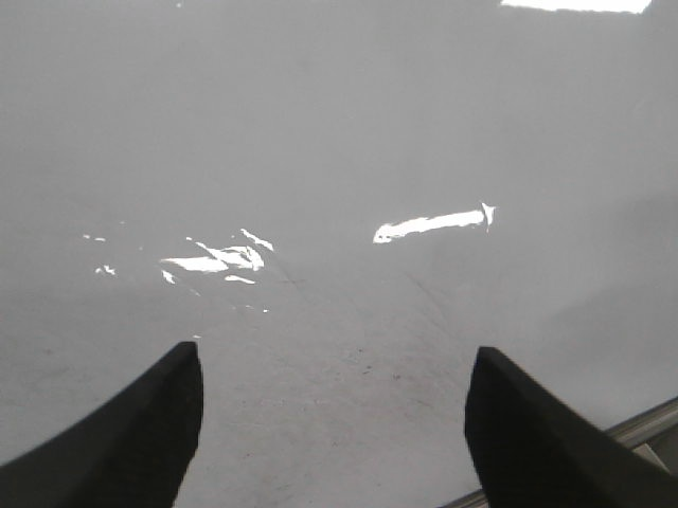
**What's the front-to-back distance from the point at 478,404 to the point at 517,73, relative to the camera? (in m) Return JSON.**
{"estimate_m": 0.206}

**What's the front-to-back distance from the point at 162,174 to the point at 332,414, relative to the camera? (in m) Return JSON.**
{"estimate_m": 0.039}

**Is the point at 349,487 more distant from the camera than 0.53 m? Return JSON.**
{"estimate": false}

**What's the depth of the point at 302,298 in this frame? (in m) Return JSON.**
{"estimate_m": 0.252}

